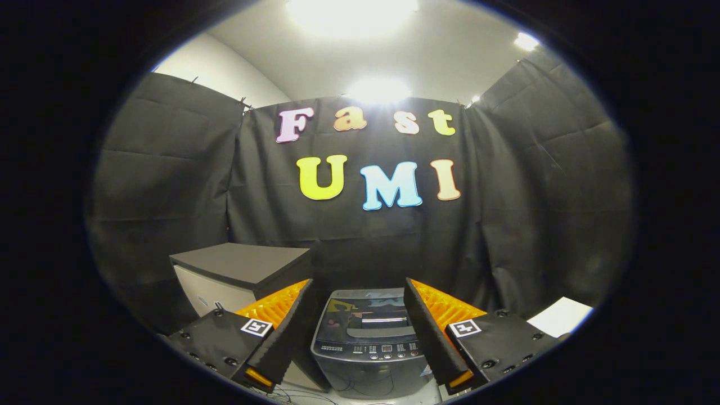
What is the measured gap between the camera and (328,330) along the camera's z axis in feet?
1.368

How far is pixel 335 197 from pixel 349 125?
48.6 centimetres

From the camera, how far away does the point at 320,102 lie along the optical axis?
0.938 metres

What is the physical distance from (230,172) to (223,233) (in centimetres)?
39.1

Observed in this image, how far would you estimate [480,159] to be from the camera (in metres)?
0.938

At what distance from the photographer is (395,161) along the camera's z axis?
0.922 m

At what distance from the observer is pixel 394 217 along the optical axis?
0.901 m

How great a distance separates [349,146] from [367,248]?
0.622m

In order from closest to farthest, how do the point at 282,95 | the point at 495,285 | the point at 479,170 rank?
the point at 495,285, the point at 479,170, the point at 282,95

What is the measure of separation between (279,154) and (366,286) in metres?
0.945

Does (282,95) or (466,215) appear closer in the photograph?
(466,215)

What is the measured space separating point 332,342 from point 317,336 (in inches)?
1.81

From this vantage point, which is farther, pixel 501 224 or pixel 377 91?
pixel 377 91

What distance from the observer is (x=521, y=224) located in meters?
0.702

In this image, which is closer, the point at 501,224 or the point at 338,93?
the point at 501,224

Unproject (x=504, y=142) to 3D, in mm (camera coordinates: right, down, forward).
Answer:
(806, -450, 769)

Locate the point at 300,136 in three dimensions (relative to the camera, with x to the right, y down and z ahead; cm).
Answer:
(-37.1, -48.1, 93.1)

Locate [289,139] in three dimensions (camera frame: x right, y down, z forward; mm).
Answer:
(-431, -466, 919)

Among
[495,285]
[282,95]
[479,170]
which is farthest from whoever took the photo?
[282,95]

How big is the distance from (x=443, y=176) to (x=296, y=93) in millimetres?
2470

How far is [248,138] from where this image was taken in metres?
0.861

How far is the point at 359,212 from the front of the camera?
3.007ft

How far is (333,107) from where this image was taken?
3.094 feet
